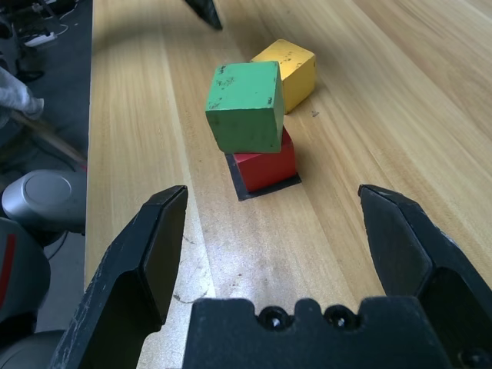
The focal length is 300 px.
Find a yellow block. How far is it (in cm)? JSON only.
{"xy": [291, 71], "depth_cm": 23.7}
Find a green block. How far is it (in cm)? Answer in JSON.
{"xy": [244, 105], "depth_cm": 17.0}
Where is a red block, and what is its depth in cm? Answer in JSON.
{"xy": [264, 165], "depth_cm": 21.0}
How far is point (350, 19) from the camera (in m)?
0.322
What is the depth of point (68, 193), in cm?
44.1
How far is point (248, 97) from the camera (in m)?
0.173
